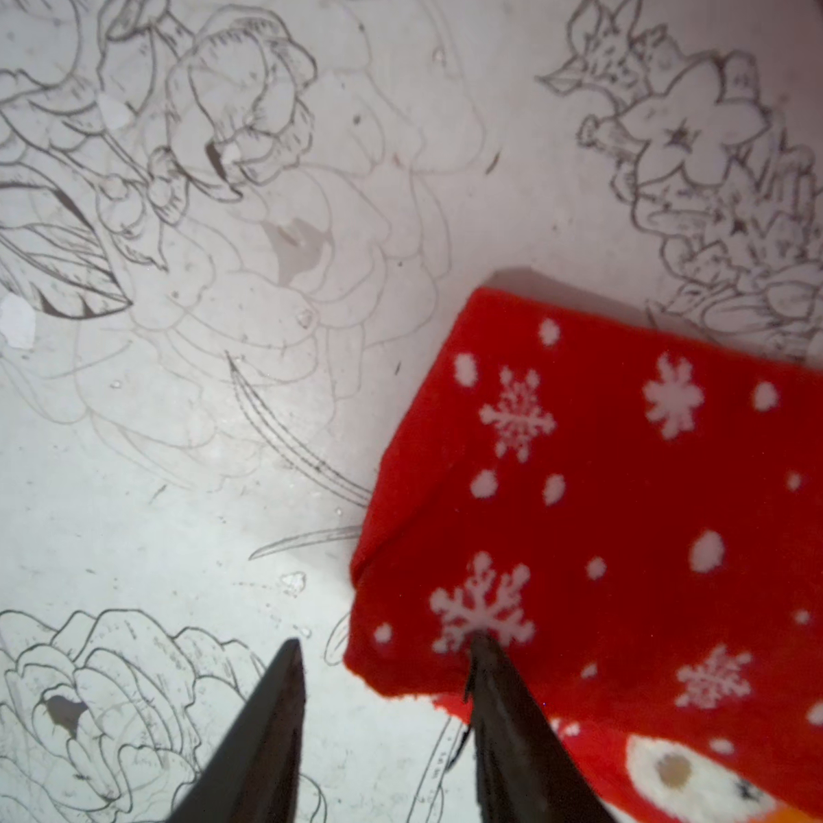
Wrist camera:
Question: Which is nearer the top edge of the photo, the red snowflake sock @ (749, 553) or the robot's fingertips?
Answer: the red snowflake sock @ (749, 553)

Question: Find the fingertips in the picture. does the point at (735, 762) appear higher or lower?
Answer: lower

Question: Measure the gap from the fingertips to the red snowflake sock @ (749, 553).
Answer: 0.072 m

